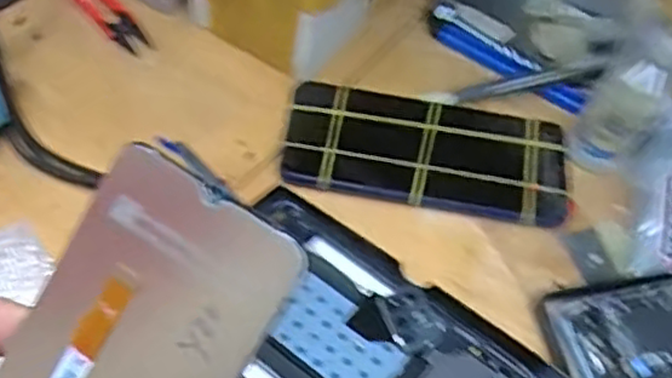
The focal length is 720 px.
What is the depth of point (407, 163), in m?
0.398
